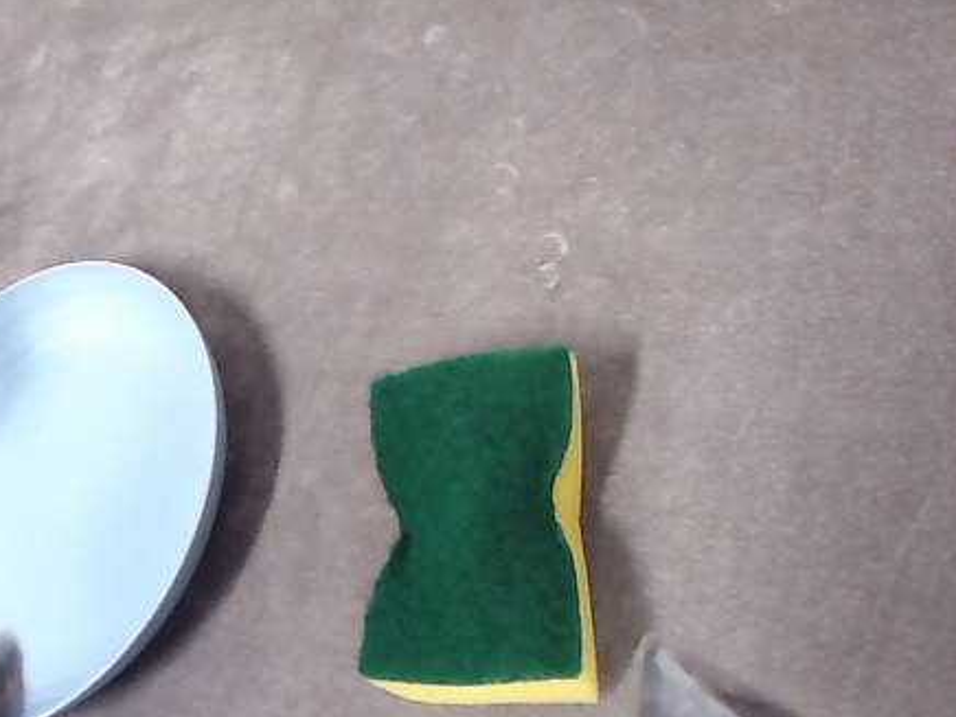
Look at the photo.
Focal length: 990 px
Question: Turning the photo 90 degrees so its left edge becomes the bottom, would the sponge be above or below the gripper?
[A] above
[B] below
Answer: A

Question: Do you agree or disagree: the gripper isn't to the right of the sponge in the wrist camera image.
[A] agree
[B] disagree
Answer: A

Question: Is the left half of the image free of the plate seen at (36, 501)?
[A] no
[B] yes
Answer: A

